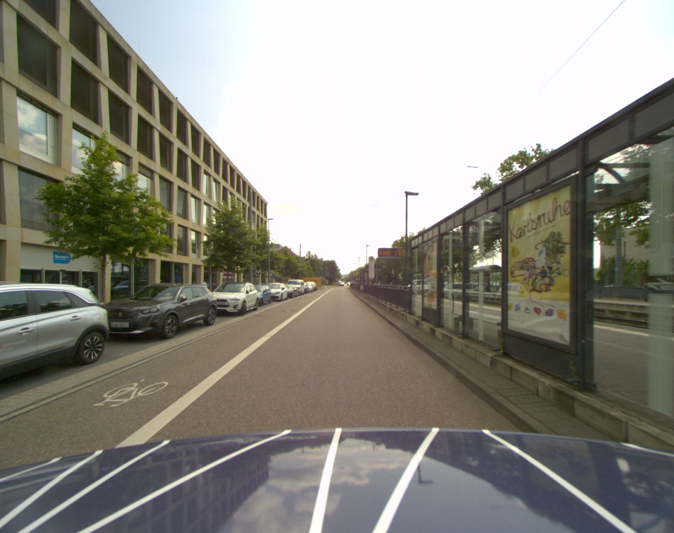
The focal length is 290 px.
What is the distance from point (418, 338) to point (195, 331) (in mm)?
7637

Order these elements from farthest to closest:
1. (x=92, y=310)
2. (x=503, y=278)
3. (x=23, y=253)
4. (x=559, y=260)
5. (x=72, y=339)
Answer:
(x=23, y=253) > (x=92, y=310) > (x=72, y=339) > (x=503, y=278) > (x=559, y=260)

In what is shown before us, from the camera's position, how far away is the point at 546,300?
10.8 ft

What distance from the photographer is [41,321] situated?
4.83m

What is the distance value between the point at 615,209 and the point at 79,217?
15.7 meters

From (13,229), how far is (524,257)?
20492mm

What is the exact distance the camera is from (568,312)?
117 inches

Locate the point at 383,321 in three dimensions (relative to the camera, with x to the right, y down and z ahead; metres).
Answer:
(1.87, 2.24, 11.33)

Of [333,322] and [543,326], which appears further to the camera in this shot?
[333,322]

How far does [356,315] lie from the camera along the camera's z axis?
1404cm

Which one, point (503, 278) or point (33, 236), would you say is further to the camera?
point (33, 236)

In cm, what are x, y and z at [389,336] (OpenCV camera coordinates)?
(158, 211, 846)

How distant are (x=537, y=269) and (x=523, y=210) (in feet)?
2.74

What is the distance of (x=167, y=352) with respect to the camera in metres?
7.14

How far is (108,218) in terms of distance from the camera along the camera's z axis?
36.1 feet

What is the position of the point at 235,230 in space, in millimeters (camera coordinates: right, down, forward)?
(-8181, -2847, 23550)

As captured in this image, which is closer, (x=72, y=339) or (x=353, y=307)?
(x=72, y=339)

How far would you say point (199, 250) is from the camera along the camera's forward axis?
32546mm

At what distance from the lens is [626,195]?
13.8 ft

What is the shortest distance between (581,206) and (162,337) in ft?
29.8

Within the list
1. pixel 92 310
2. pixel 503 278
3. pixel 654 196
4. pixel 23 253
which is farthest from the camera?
pixel 23 253

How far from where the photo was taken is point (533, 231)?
11.7 feet

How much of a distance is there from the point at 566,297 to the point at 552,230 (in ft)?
2.54
